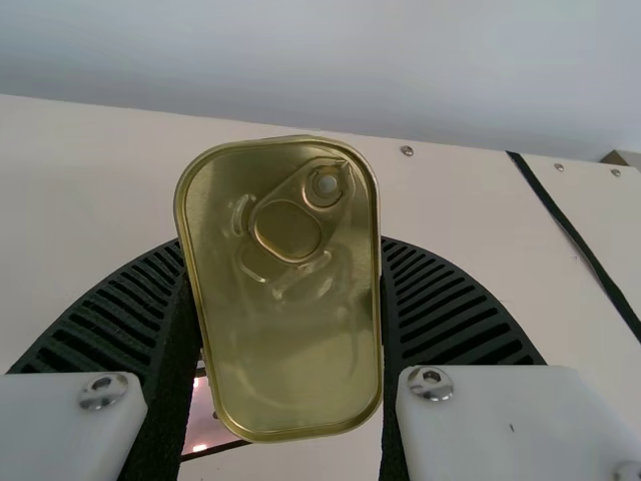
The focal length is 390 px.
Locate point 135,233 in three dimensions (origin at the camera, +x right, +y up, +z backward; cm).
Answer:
(-11.5, 0.0, -24.2)

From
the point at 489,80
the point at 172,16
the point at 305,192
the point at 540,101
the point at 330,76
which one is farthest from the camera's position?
the point at 540,101

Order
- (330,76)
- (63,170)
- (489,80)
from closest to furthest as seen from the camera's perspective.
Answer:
(63,170), (330,76), (489,80)

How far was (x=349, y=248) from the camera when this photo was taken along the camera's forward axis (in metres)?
0.108

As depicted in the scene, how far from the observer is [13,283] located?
20.1 centimetres

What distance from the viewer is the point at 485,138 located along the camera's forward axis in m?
0.518

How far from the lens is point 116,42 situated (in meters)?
0.299

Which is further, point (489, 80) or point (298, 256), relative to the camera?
point (489, 80)

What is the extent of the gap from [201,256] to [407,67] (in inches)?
13.90

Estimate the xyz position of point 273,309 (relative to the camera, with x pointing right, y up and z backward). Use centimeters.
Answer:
(-1.3, -2.1, -10.9)

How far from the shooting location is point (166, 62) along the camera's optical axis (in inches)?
12.69

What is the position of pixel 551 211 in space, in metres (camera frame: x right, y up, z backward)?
(0.263, 0.025, -0.442)

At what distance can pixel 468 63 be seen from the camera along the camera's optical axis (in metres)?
0.404

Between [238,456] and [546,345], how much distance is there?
0.259 m

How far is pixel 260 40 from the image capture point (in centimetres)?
32.8

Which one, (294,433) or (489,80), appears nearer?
(294,433)

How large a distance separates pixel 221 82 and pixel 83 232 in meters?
0.189

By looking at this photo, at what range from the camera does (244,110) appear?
0.381 meters

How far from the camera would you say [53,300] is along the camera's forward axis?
204mm

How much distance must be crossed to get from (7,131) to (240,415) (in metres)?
0.255

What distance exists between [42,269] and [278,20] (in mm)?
251

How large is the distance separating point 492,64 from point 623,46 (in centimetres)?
16.8

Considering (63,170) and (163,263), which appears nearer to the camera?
(163,263)
